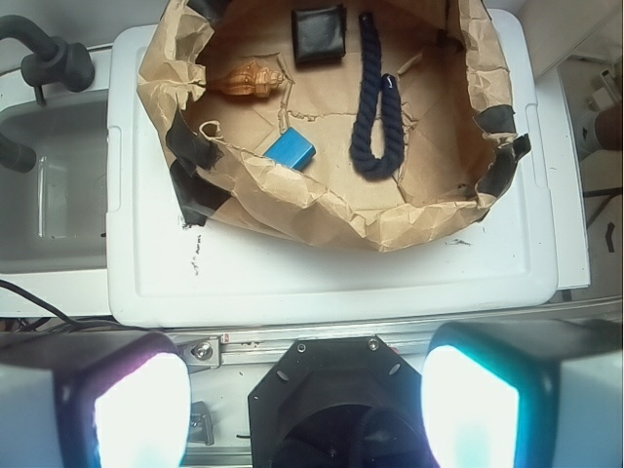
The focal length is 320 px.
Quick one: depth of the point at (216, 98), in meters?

0.288

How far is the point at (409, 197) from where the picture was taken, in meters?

0.276

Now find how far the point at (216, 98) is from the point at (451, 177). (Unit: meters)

0.220

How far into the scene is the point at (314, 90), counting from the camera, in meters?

0.285

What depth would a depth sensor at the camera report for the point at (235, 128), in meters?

0.285

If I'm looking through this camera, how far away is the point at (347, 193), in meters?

0.278

